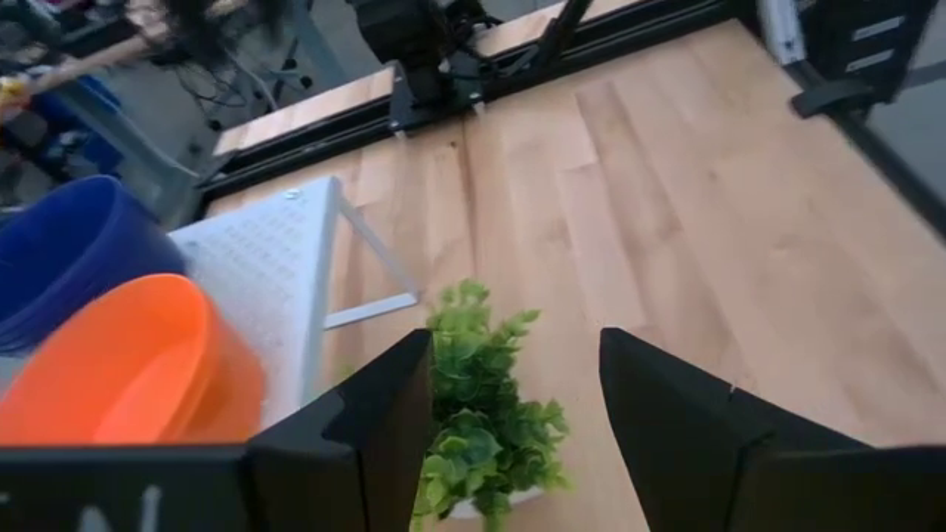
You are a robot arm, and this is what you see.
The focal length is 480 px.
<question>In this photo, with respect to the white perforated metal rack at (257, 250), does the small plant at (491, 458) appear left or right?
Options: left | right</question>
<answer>right</answer>
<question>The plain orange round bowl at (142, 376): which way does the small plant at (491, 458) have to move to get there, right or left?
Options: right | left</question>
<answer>left</answer>
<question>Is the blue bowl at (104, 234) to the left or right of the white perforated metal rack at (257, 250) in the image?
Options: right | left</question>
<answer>left</answer>
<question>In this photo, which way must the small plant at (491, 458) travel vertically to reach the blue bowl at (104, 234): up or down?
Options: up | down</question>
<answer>up</answer>
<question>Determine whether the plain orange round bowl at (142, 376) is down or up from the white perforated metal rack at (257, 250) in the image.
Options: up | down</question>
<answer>down</answer>
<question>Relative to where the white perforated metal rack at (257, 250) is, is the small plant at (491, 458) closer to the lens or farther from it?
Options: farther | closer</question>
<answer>closer</answer>
